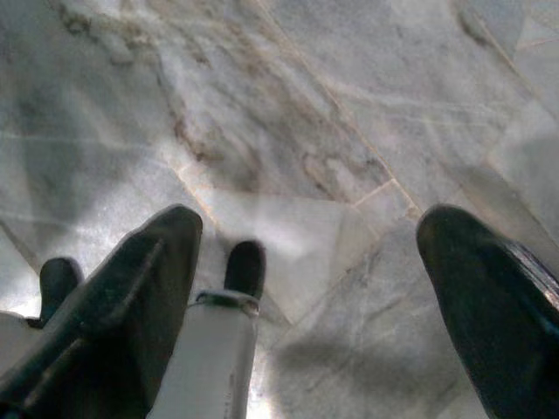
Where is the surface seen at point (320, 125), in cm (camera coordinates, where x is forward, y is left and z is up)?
(65.7, -7.8, 15.5)

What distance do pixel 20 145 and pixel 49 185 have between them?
88 mm

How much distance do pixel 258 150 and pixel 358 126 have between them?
0.193 m

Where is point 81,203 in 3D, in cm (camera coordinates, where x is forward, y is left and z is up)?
(62.6, 35.2, 0.8)

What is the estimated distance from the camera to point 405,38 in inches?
26.33

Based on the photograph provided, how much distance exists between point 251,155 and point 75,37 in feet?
1.258

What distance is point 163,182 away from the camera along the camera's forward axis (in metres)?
0.638

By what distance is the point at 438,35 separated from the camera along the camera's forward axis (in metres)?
0.674

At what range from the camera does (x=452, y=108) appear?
2.223 feet

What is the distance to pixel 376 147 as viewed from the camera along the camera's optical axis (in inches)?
26.10

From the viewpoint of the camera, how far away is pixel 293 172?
0.652 metres

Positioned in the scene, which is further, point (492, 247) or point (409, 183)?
point (409, 183)

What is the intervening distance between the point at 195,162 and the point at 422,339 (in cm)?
53.4

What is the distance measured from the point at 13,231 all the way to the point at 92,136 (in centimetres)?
21.5

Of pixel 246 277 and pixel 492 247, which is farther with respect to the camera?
pixel 246 277

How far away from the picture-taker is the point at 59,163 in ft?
2.052

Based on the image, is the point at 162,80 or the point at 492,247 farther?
the point at 162,80

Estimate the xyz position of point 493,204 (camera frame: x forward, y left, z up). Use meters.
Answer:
(0.681, -0.418, 0.007)

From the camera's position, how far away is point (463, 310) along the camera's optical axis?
3.06 inches

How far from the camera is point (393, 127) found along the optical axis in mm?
667

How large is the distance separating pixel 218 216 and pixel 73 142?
0.290 metres
